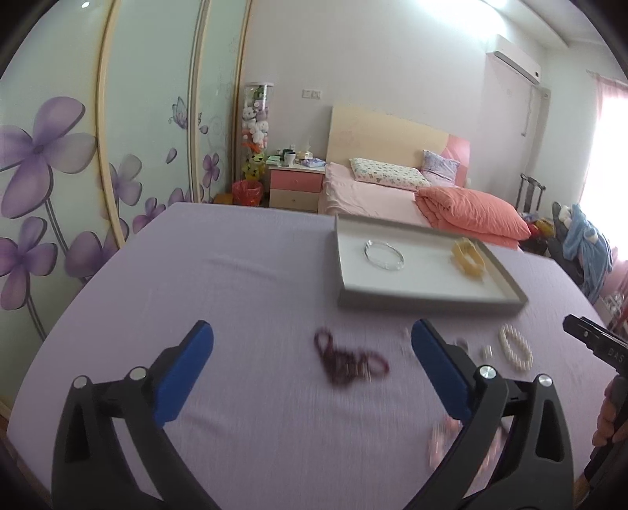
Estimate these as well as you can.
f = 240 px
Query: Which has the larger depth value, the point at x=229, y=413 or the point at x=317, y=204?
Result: The point at x=317, y=204 lies farther out.
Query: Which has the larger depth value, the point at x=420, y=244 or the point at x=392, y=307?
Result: The point at x=420, y=244 lies farther out.
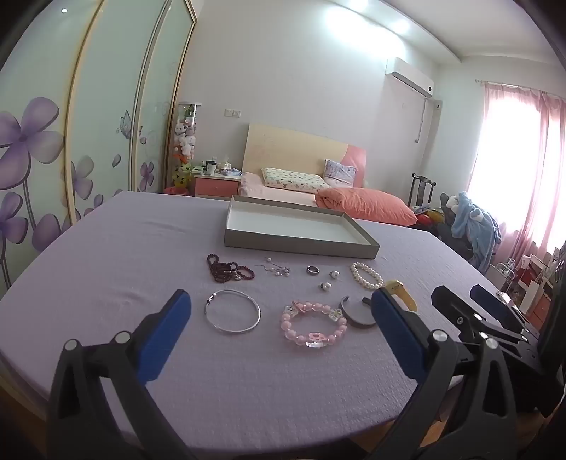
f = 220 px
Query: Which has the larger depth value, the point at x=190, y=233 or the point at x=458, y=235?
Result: The point at x=458, y=235 lies farther out.
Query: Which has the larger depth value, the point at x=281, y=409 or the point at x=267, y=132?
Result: The point at x=267, y=132 lies farther out.
